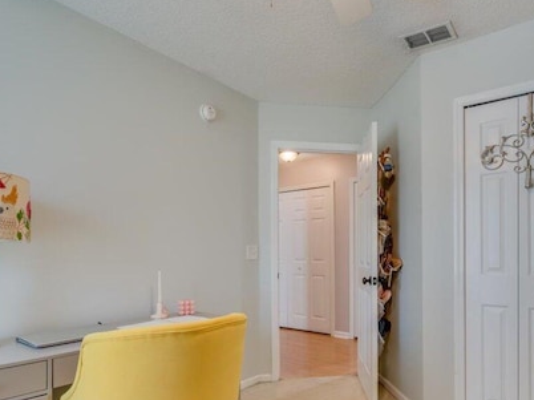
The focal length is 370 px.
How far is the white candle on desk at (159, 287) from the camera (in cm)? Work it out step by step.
Edge pixels: (159, 270), (159, 309)
True span ≈ 23.3 cm
Span in the image = 309 - 270 = 39 px
Depth = focal length × true span / span in the image = 370 × 23.3 / 39 = 221.1 cm
